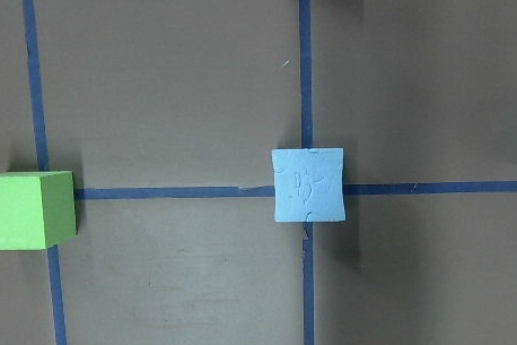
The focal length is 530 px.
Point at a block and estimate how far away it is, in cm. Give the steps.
Location: (20, 212)
Edge pixels: (18, 171), (24, 249)
Apparent size = sqrt((24 - 18)**2 + (249 - 171)**2) = 78 px
True size ~ 6.4 cm
Distance from the camera = focal length * true size / apparent size = 530 * 6.4 / 78 = 43.5 cm
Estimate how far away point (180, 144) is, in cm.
48.1
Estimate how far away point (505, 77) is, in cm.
47.3
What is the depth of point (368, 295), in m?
0.52
